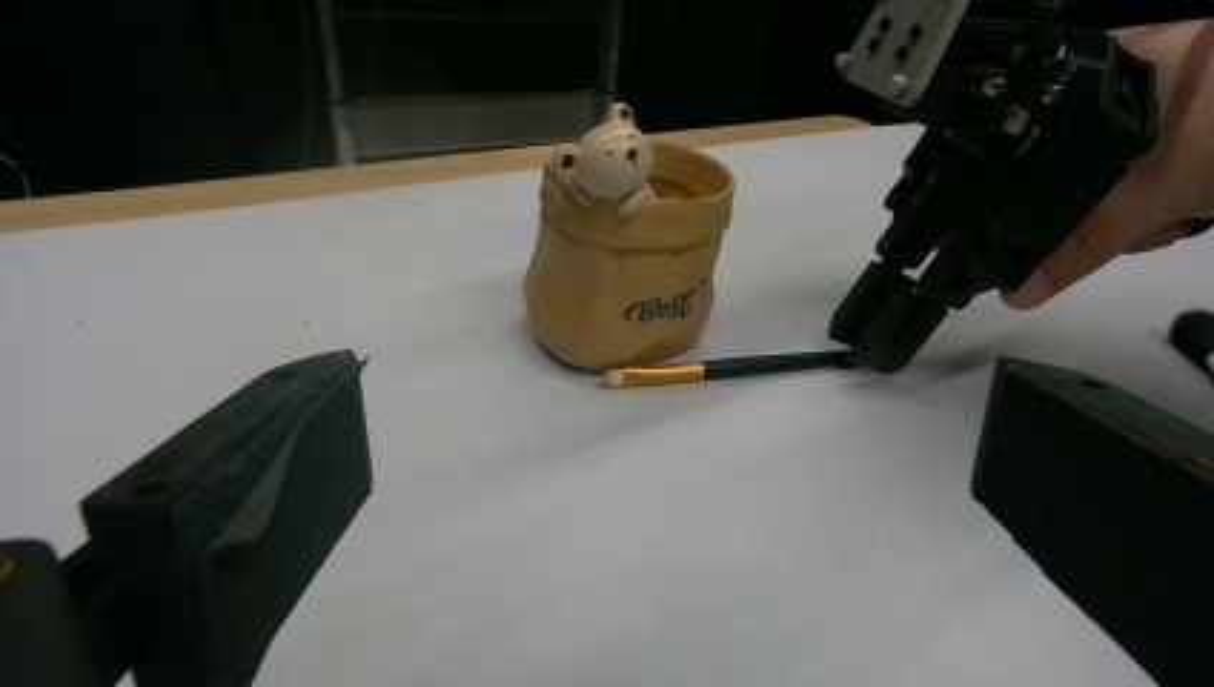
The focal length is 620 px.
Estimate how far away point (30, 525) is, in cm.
18.2
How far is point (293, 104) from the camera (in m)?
1.522
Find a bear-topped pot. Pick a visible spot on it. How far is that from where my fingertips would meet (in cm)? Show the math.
Where the fingertips would meet: pixel (661, 385), depth ≈ 11.4 cm
Bear-topped pot: pixel (617, 284), depth ≈ 23.8 cm
Forward = object depth - fingertip depth = 23.8 - 11.4 = 12.4 cm
Right of the fingertips ≈ -0.6 cm
Down from the fingertips ≈ -3.0 cm
Distance = sqrt(forward^2 + right^2 + down^2) = sqrt(12.4^2 + (-0.6)^2 + (-3.0)^2) = 12.8 cm
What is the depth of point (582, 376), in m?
0.262
